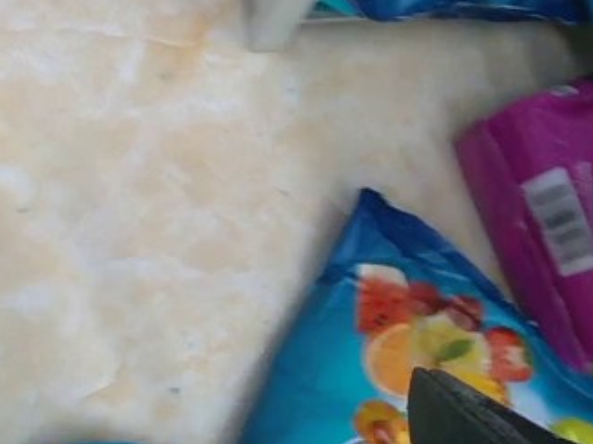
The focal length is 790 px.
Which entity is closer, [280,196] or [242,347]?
[242,347]

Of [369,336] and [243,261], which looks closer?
[369,336]

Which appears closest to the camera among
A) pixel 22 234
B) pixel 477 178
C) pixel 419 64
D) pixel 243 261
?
pixel 22 234

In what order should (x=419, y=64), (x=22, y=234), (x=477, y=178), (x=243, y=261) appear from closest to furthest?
(x=22, y=234) < (x=243, y=261) < (x=477, y=178) < (x=419, y=64)

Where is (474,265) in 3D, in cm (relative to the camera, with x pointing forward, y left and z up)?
(42.8, -9.1, -2.4)

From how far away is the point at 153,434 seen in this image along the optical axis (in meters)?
0.347

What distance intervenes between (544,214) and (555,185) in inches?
0.55

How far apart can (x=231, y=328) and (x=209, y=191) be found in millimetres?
69

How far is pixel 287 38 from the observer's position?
411mm

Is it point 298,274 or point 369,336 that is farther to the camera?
point 298,274

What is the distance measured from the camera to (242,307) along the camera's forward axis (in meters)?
0.378

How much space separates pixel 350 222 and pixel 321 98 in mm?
79

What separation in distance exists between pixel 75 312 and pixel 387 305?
144 millimetres

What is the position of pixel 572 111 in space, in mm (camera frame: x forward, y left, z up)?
(388, -125, 50)

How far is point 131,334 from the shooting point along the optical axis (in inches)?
14.00

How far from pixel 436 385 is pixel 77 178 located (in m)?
0.267

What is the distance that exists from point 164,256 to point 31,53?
119mm

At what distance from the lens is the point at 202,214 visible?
384mm

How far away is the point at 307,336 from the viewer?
0.361 meters

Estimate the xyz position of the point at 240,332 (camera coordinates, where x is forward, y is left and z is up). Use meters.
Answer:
(0.374, 0.028, -0.053)

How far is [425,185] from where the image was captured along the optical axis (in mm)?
431

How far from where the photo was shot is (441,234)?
426mm

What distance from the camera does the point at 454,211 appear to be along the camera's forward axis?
1.421 feet
